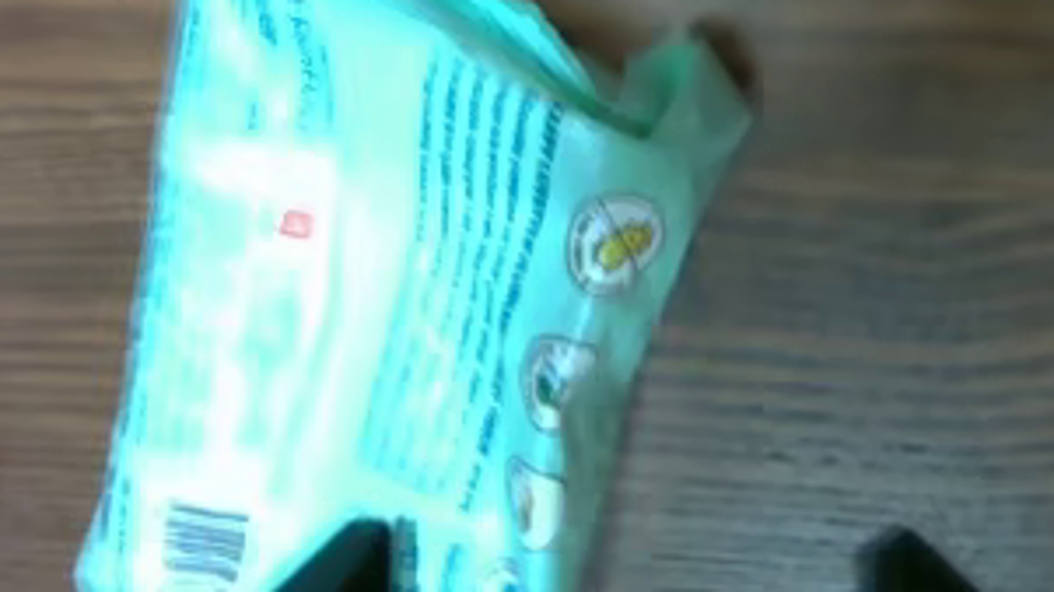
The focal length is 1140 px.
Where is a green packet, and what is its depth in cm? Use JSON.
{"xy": [428, 190], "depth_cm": 13.2}
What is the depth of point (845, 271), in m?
0.154
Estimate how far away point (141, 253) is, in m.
0.176
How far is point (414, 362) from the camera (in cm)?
14.0
